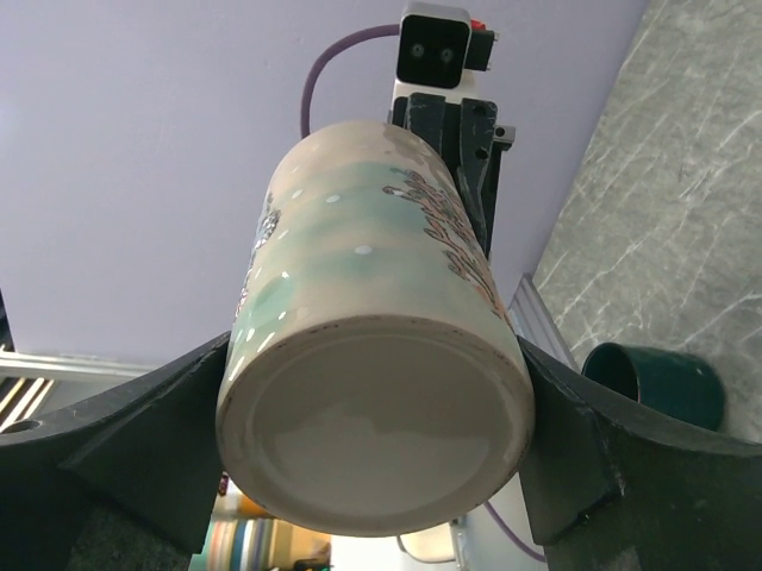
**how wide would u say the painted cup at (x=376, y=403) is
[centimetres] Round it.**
About 7 centimetres.

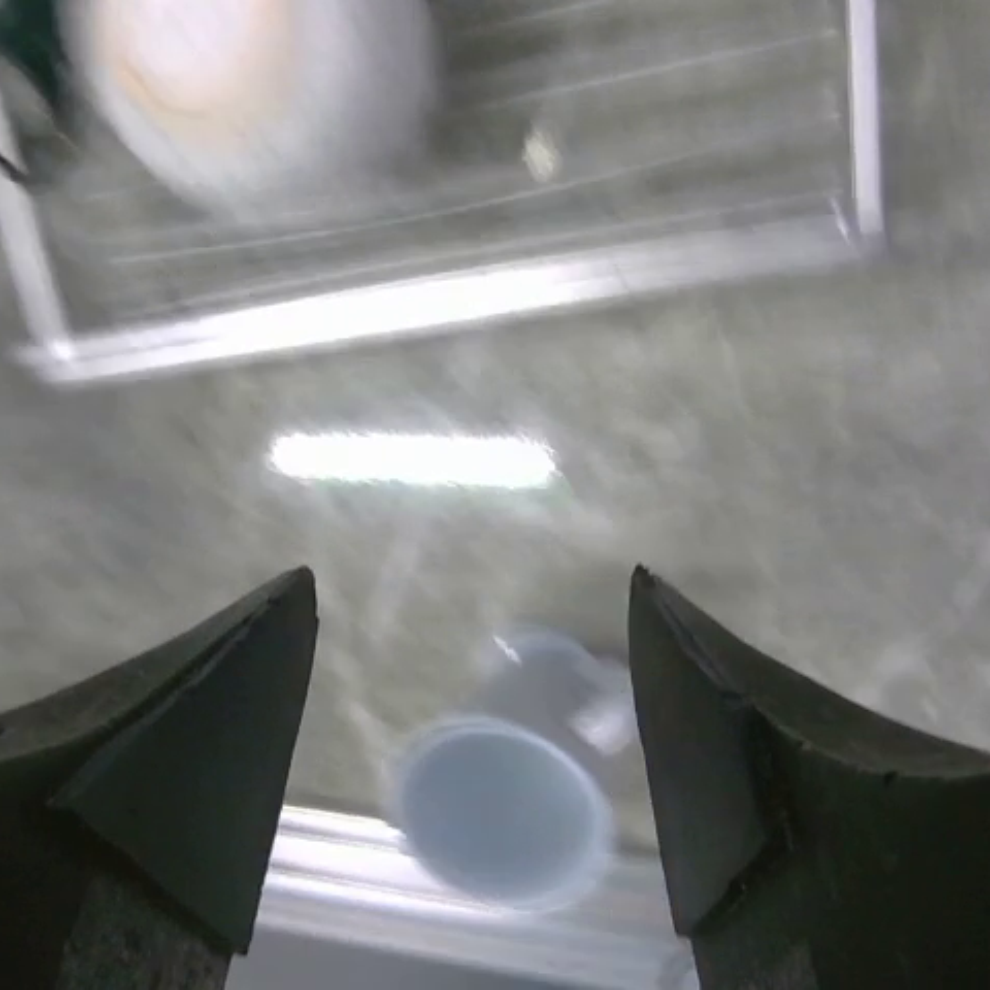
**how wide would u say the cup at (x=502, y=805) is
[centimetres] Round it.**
About 7 centimetres.

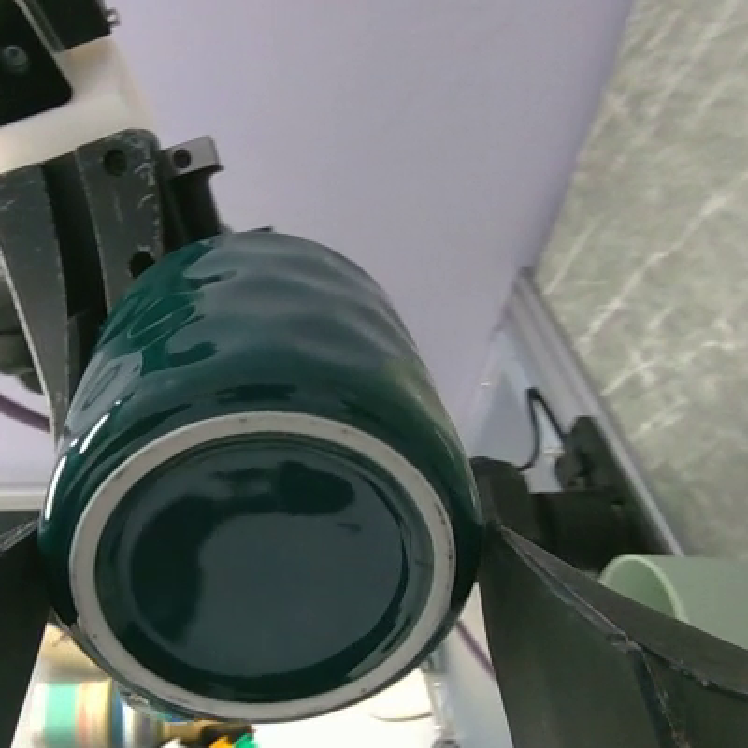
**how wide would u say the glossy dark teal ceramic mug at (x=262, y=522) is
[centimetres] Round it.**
About 8 centimetres.

